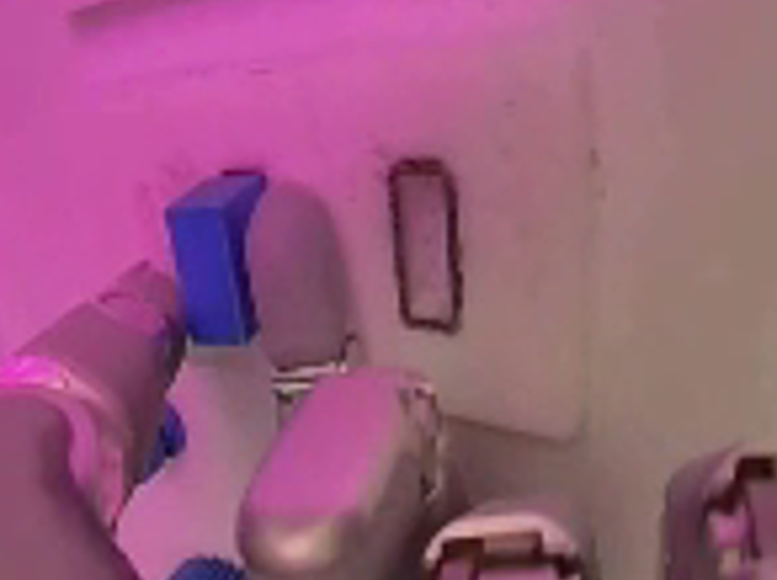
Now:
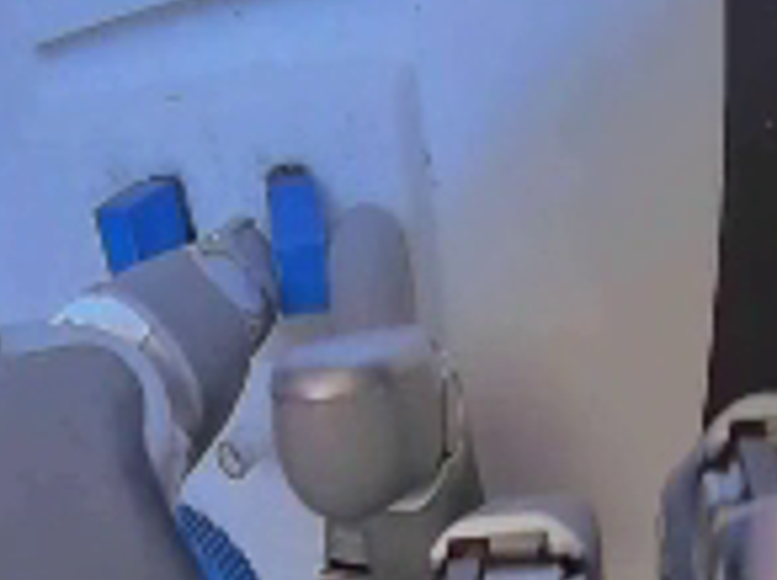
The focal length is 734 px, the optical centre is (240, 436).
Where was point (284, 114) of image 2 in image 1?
[413, 95]
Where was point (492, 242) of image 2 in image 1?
[660, 266]
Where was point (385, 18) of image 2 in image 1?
out of view
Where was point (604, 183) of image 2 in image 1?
out of view
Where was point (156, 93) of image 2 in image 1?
[235, 69]
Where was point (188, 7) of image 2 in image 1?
out of view
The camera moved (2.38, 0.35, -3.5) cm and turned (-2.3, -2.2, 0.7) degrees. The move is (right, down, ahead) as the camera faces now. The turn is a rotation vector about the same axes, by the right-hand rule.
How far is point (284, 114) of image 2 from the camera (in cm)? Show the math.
Match in image 1: (413, 95)
Lens distortion: too large to triangulate
Depth by eye ~ 15.2 cm
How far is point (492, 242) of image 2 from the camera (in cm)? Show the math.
Match in image 1: (660, 266)
Lens distortion: too large to triangulate
Depth by eye ~ 14.2 cm
